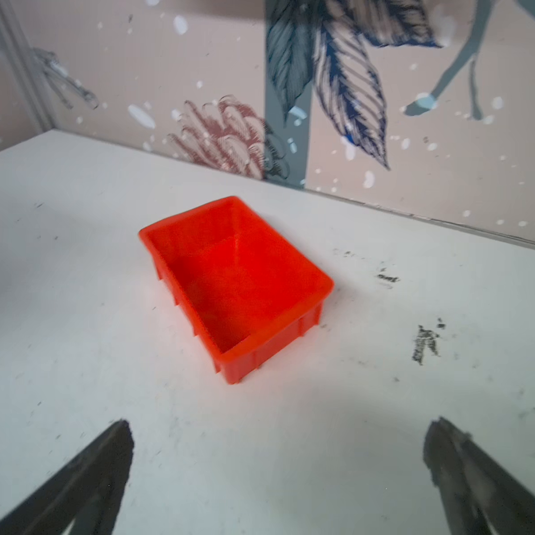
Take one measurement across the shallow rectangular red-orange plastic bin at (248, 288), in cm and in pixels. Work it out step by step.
True span ≈ 13.0 cm
Opposite edges: (183, 309), (290, 244)
Span in pixels = √((290 - 183)² + (309 - 244)²) = 125 px
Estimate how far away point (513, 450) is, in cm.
25.2
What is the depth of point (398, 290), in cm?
37.2
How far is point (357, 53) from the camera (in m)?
0.43
